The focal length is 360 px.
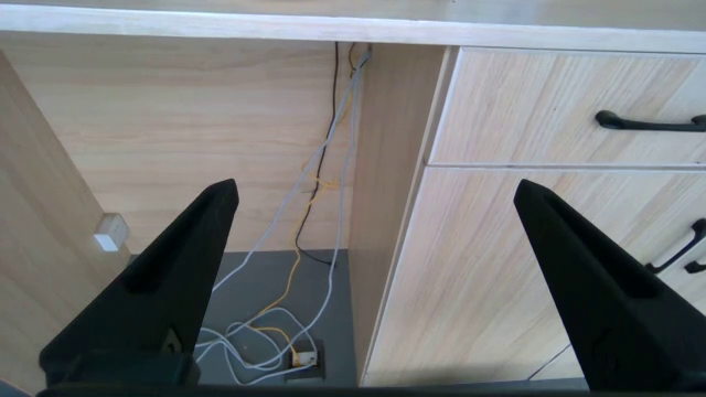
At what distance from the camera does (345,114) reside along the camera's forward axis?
80.4 centimetres

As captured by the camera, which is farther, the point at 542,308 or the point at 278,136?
the point at 278,136

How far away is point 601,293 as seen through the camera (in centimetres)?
8.6

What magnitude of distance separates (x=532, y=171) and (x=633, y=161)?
4.22 inches

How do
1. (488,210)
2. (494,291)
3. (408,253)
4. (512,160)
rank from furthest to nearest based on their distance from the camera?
(494,291) → (408,253) → (488,210) → (512,160)

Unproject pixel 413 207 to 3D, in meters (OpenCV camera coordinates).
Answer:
(0.072, -0.003, 0.431)

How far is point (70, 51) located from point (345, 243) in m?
0.798

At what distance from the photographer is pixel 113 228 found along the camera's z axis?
942 millimetres

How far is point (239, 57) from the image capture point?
0.710 m

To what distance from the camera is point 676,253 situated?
0.527m

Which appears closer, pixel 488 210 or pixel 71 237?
pixel 488 210

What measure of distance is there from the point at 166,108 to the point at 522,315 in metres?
0.819

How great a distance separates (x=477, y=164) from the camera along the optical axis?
1.250 feet

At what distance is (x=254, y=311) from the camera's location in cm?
103.4

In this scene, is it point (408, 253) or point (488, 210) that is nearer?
point (488, 210)

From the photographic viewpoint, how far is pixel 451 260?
1.694 ft

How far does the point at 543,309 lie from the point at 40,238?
0.989m

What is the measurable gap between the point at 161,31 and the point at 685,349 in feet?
1.096

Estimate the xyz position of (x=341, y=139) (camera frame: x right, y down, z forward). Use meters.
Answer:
(-0.025, -0.166, 0.857)

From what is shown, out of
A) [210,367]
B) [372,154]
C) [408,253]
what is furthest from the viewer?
[210,367]

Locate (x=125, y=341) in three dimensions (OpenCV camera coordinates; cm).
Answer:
(-4.4, 2.5, 7.0)

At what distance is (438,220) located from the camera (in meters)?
0.449

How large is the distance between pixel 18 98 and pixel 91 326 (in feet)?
2.967
